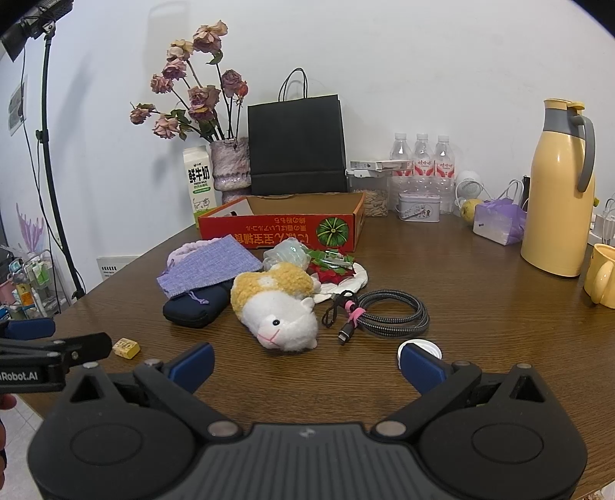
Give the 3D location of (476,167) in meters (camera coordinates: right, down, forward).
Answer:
(0.492, -0.321, 0.687)

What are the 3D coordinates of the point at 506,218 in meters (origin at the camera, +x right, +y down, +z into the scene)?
(0.410, -0.123, 0.482)

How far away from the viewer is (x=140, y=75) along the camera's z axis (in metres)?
0.735

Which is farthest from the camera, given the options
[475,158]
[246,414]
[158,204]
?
[158,204]

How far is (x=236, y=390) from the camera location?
0.777 ft

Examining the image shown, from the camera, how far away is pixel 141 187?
946mm

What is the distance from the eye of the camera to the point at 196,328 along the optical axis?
0.327 meters

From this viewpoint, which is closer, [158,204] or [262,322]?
[262,322]

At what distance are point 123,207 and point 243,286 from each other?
104.8cm

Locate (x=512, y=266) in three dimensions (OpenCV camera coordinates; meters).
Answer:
(0.361, -0.019, 0.412)

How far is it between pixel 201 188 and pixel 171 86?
32.7 cm

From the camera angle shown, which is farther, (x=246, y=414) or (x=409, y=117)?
(x=409, y=117)

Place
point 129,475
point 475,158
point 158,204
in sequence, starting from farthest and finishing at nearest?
point 158,204 > point 475,158 > point 129,475

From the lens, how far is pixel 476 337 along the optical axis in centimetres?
26.7

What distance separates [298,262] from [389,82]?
2.062 ft

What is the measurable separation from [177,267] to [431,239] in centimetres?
48.5

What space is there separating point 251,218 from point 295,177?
0.251m

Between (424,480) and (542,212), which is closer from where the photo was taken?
(424,480)

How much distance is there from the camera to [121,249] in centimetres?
110.7

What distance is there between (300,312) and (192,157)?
64.7 centimetres

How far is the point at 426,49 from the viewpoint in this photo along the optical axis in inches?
22.15

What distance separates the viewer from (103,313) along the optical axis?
0.373 m

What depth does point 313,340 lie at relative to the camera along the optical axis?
28.0 centimetres
